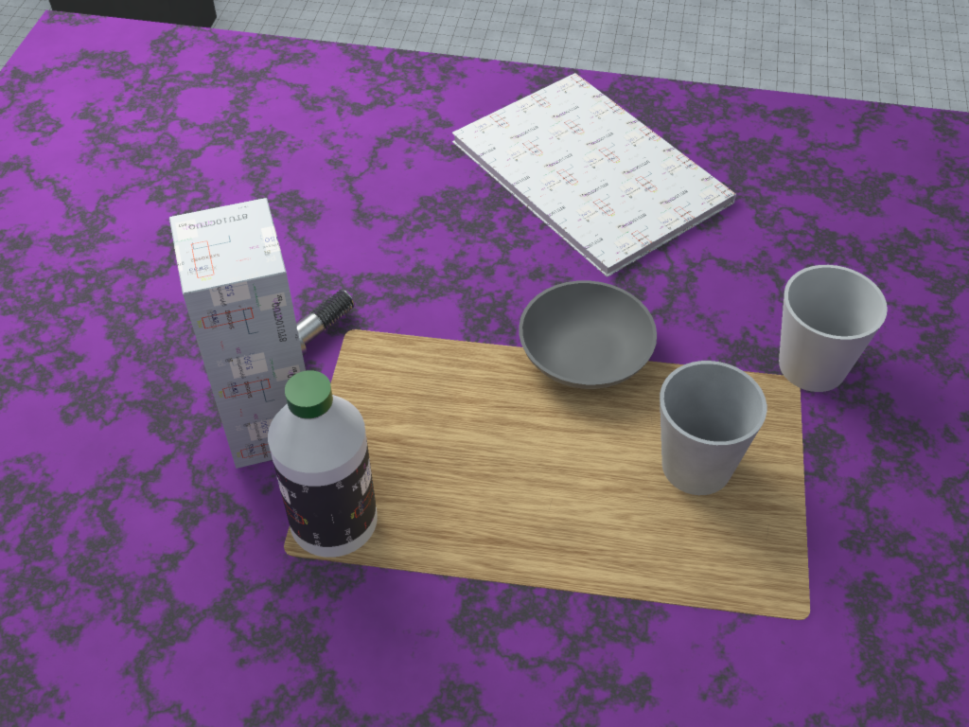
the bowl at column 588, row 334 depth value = 38.1 inches
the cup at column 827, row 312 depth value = 37.1 inches
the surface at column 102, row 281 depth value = 40.0 inches
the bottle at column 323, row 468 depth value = 29.5 inches
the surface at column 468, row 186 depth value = 43.1 inches
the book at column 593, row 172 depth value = 42.9 inches
